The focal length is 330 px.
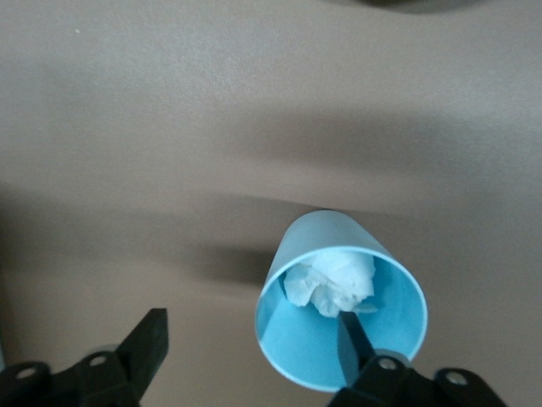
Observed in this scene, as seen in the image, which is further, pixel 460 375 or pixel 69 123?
pixel 69 123

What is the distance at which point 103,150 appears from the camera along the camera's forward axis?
0.212 meters

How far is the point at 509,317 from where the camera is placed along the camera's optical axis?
0.756ft

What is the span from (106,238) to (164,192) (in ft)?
0.184

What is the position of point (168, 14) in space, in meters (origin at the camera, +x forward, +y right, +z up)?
(0.187, -0.058, 0.107)

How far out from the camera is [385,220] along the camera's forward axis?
21.5 cm

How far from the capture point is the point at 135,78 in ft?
0.650

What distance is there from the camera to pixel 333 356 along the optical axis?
16.9cm

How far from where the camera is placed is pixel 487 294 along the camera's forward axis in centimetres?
22.6

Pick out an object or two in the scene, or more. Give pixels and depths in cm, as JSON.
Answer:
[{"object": "grey-blue cup", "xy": [307, 347], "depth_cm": 16.8}]

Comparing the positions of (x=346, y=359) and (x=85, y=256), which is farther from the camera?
(x=85, y=256)

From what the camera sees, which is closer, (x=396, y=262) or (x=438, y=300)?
(x=396, y=262)

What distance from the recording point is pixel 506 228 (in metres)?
0.212

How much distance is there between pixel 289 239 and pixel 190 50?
0.403 ft

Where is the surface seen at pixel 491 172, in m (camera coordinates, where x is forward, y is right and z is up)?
(0.202, 0.137, 0.019)

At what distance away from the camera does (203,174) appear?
0.697ft

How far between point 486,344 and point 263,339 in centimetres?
18.7

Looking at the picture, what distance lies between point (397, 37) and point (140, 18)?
0.476ft
